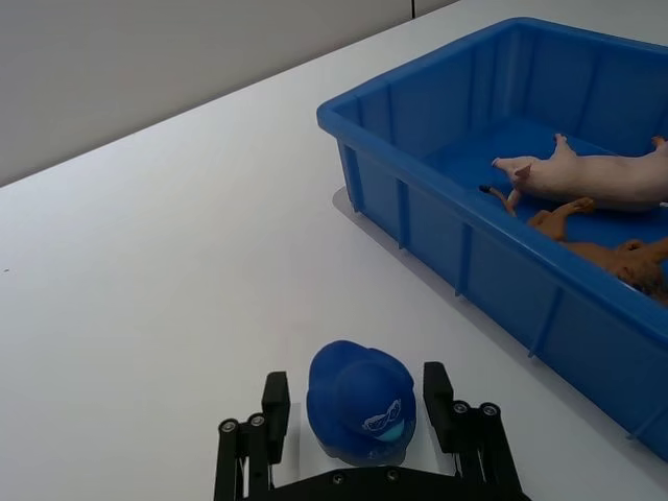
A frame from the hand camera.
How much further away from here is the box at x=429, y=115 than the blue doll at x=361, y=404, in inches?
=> 5.4 inches
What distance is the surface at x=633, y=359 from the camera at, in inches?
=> 5.4 inches
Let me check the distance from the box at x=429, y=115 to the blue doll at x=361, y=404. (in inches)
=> 8.1 inches
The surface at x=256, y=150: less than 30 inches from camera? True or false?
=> true
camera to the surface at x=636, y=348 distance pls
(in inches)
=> 5.3 inches
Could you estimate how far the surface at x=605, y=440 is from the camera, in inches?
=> 6.4 inches
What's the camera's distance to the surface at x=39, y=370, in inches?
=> 8.4 inches
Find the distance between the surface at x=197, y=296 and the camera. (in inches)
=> 9.3 inches
